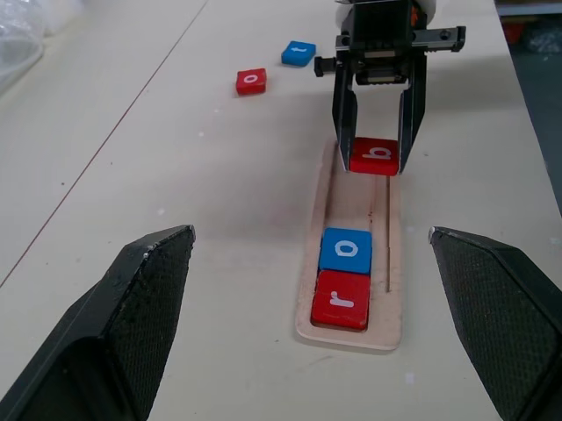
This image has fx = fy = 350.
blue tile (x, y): column 299, row 52
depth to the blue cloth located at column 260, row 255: Not visible
